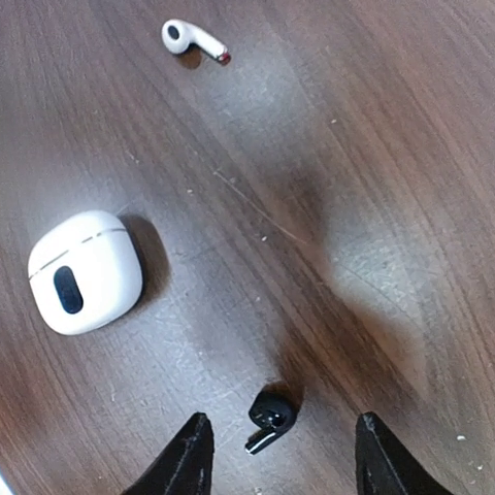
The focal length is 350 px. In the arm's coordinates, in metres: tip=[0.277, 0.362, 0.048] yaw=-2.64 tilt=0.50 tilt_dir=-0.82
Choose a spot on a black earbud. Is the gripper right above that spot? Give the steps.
Black earbud: at (274, 413)
Where the gripper would land: (296, 392)
Offset right in the image ≈ -0.007 m
Offset up in the image ≈ -0.005 m
Image right, in the arm's axes = (cos(yaw), sin(yaw)) = (cos(-2.64), sin(-2.64)) = (-0.877, -0.481)
Image up, in the arm's axes = (-sin(yaw), cos(yaw)) = (0.481, -0.877)
Move = offset right × image right + offset up × image up = -0.007 × (-0.877, -0.481) + (-0.005) × (0.481, -0.877) = (0.004, 0.008) m
New position = tip + move = (0.277, 0.362) + (0.004, 0.008) = (0.281, 0.370) m
Length of the move = √(0.004² + 0.008²) = 0.009 m
Lined up (within 0.02 m)? 0.009 < 0.02, so yes
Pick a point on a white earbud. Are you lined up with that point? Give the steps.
White earbud: at (180, 35)
Where the gripper would land: (296, 392)
Offset right in the image ≈ -0.044 m
Offset up in the image ≈ 0.146 m
Image right, in the arm's axes = (cos(yaw), sin(yaw)) = (cos(-2.64), sin(-2.64)) = (-0.877, -0.481)
Image up, in the arm's axes = (-sin(yaw), cos(yaw)) = (0.481, -0.877)
Move = offset right × image right + offset up × image up = -0.044 × (-0.877, -0.481) + 0.146 × (0.481, -0.877) = (0.109, -0.107) m
New position = tip + move = (0.277, 0.362) + (0.109, -0.107) = (0.386, 0.255) m
Length of the move = √(0.109² + (-0.107)²) = 0.153 m
Lined up (within 0.02 m)? 0.153 ≥ 0.02, so no
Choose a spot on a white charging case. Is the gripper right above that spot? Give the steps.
White charging case: at (84, 265)
Where the gripper would land: (296, 392)
Offset right in the image ≈ -0.076 m
Offset up in the image ≈ 0.049 m
Image right, in the arm's axes = (cos(yaw), sin(yaw)) = (cos(-2.64), sin(-2.64)) = (-0.877, -0.481)
Image up, in the arm's axes = (-sin(yaw), cos(yaw)) = (0.481, -0.877)
Move = offset right × image right + offset up × image up = -0.076 × (-0.877, -0.481) + 0.049 × (0.481, -0.877) = (0.090, -0.006) m
New position = tip + move = (0.277, 0.362) + (0.090, -0.006) = (0.367, 0.356) m
Length of the move = √(0.090² + (-0.006)²) = 0.090 m
Lined up (within 0.02 m)? 0.090 ≥ 0.02, so no
